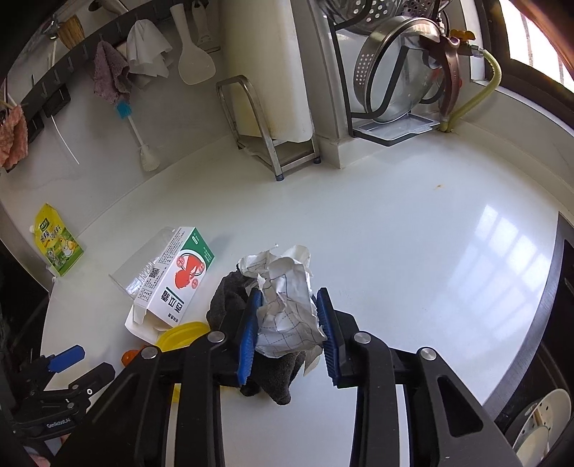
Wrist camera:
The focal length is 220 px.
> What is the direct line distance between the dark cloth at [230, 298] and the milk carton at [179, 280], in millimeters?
81 mm
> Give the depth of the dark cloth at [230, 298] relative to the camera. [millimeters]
149 mm
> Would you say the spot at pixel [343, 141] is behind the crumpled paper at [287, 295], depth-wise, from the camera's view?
yes
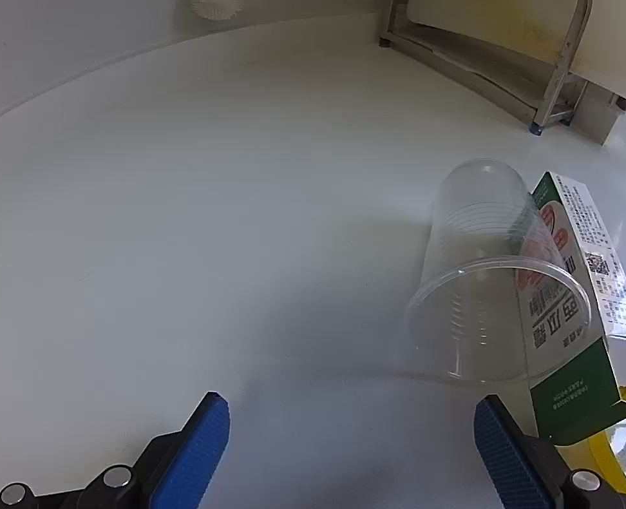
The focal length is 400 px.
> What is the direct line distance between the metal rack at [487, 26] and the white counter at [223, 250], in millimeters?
314 mm
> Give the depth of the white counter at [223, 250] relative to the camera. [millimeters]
193 mm
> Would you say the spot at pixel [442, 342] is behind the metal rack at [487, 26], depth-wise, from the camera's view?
no
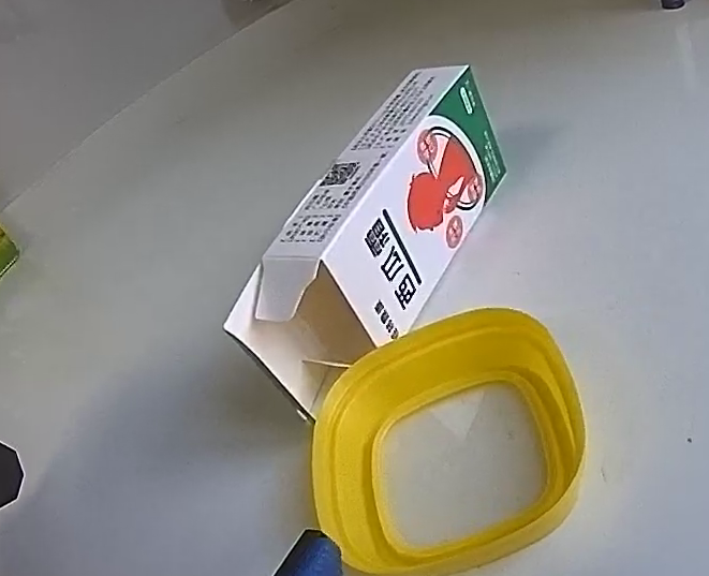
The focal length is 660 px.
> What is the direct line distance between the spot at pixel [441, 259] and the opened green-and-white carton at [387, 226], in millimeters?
33 mm
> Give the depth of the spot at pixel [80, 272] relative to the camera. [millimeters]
414 mm
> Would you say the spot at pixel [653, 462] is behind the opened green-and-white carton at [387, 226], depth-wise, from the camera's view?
no
